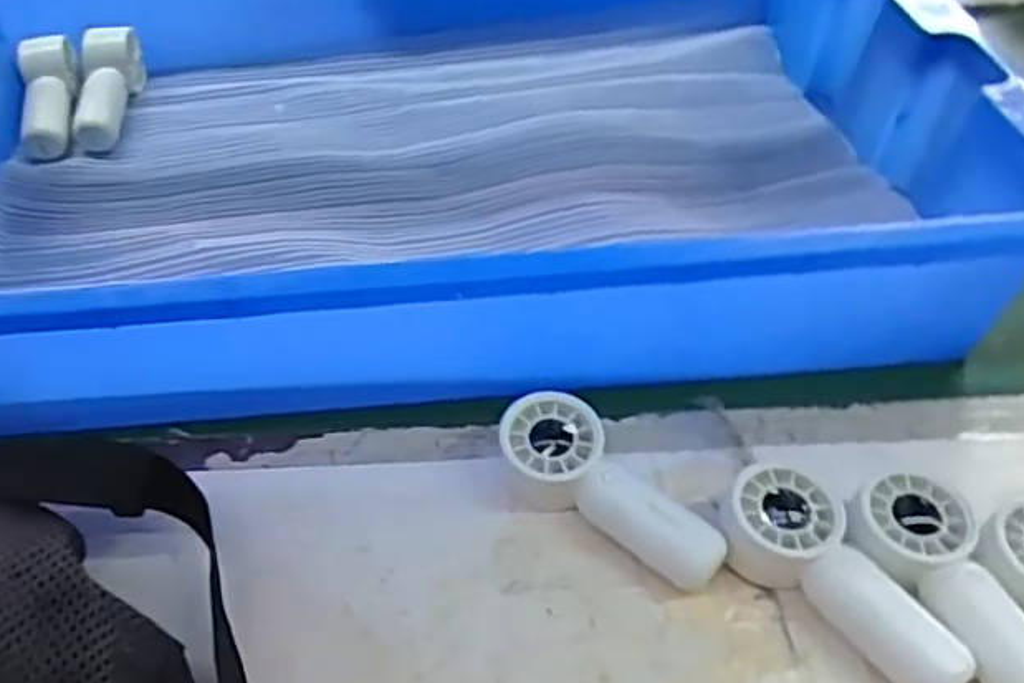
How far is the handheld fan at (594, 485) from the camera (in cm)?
41.9
